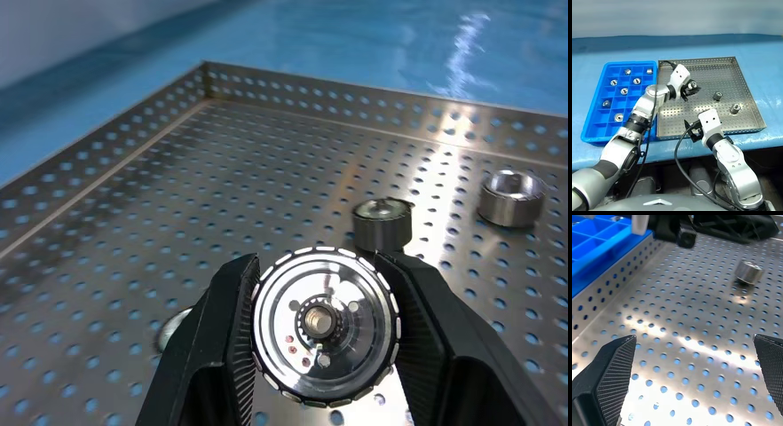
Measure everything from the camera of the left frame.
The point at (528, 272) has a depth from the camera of 221 millimeters.
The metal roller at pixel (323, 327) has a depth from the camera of 86 millimeters.
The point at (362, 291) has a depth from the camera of 88 millimeters.
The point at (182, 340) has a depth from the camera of 70 millimeters.
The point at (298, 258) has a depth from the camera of 94 millimeters.
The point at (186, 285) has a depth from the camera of 230 millimeters.
